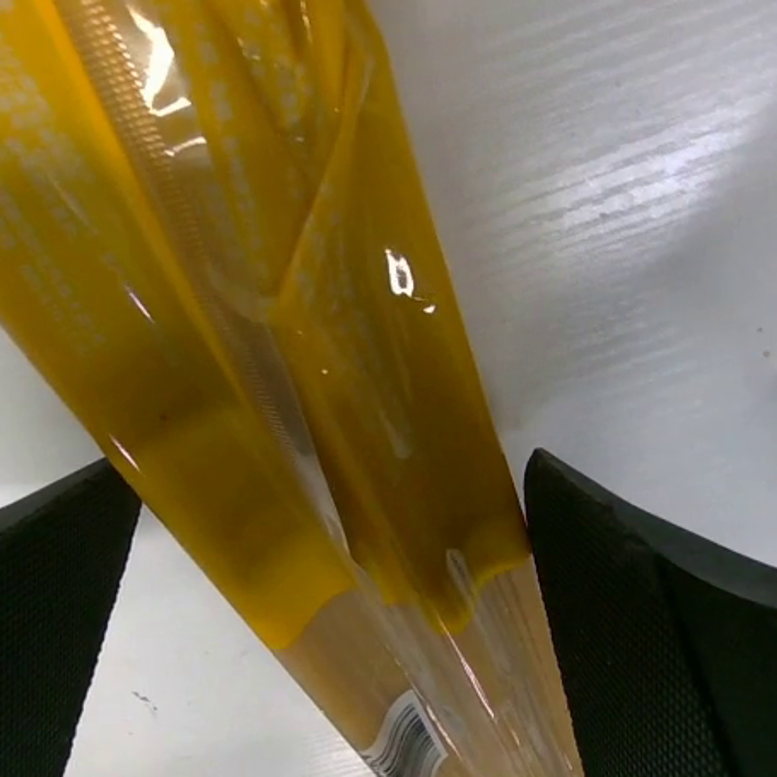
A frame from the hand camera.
Straight-line range from the fingertips to the long yellow spaghetti bag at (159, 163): 0.075 metres.
